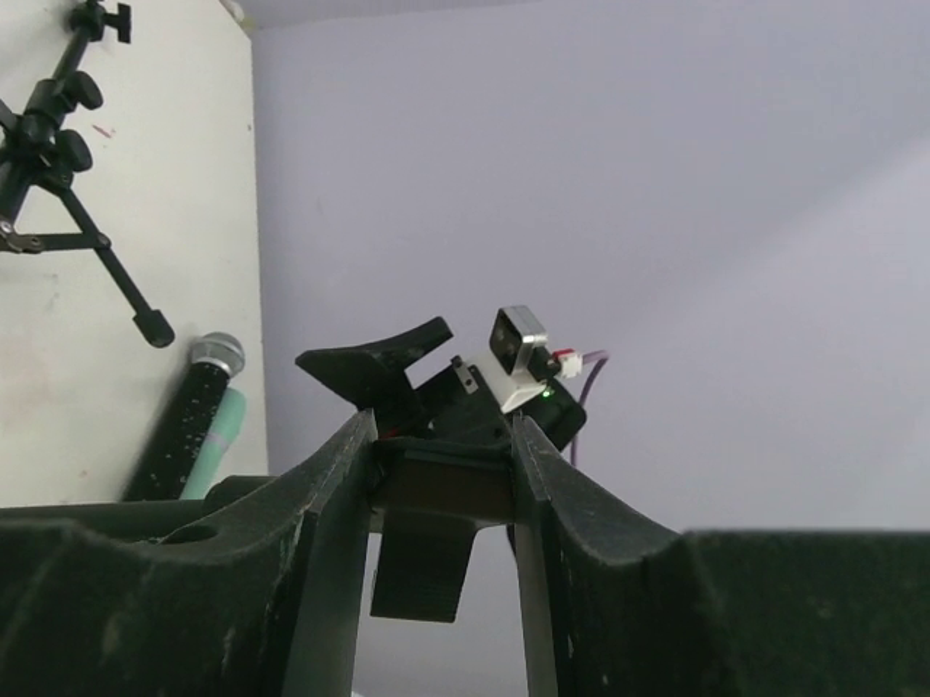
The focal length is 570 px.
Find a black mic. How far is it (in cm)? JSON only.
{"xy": [218, 356], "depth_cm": 56.0}
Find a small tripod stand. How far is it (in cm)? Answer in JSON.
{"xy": [44, 153], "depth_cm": 29.6}
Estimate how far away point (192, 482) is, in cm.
51.3
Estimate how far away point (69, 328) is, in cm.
41.6
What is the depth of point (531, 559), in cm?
9.3
